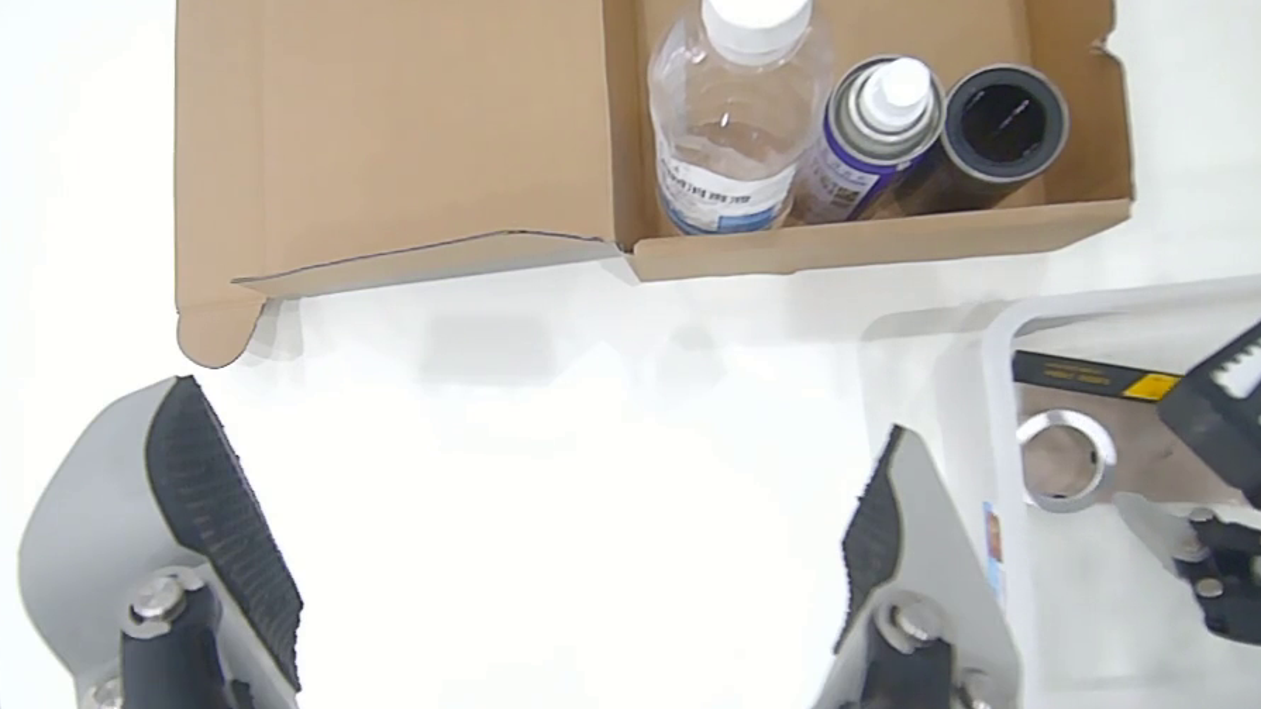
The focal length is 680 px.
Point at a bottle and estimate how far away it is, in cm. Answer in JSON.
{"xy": [743, 72], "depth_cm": 20.7}
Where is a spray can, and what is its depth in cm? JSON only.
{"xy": [881, 119], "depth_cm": 24.7}
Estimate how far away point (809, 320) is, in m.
0.35
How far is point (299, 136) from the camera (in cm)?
37.2
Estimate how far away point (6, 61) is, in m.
0.45
